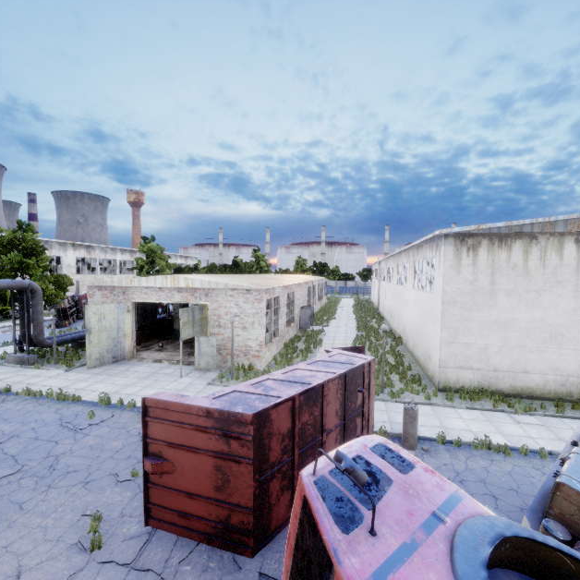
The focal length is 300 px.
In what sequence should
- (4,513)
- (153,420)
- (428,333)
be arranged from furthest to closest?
(428,333)
(4,513)
(153,420)

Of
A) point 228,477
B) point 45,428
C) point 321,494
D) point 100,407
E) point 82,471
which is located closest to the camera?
point 321,494

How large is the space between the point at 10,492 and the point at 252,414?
7654mm

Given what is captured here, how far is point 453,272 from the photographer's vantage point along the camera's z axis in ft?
48.0

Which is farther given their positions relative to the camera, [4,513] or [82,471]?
[82,471]

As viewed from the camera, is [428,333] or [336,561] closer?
[336,561]

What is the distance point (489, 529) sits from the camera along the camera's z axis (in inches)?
133

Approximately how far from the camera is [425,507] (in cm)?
364

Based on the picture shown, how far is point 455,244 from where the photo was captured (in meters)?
14.5

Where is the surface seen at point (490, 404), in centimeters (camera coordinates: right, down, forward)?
(927, 533, 1360)

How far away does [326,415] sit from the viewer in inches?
315

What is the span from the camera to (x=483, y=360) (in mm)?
14554

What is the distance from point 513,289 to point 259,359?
13.9 m

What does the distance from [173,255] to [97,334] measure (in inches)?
2023

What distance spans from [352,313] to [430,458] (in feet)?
116

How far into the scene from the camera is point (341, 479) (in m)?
4.98

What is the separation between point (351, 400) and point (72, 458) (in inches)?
356

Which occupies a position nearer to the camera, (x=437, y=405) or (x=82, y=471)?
(x=82, y=471)

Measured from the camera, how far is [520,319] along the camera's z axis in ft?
46.4

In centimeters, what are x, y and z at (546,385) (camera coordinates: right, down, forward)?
(1222, 458, 1406)

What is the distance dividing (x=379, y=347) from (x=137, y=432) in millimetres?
18383

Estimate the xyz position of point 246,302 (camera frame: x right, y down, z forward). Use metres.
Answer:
(-2.70, 0.80, 18.15)

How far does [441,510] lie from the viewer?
3.63 metres
